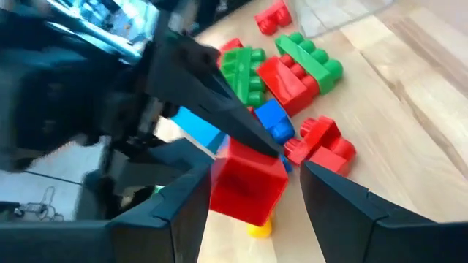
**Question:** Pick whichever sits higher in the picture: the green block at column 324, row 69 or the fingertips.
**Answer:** the green block at column 324, row 69

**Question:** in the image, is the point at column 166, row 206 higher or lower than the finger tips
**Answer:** lower

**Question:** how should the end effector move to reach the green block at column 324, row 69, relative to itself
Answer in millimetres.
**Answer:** right 104, then up 30, then forward 220

